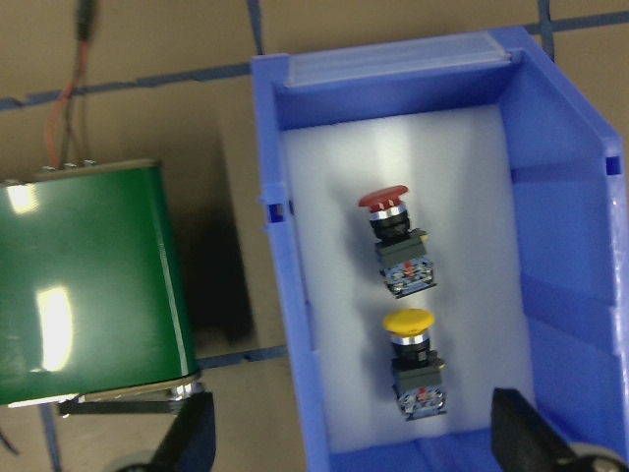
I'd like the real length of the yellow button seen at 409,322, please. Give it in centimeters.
Around 3.8 centimeters

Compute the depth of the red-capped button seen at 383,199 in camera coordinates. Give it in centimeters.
Around 32.4 centimeters

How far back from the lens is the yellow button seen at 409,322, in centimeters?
Around 33.9 centimeters

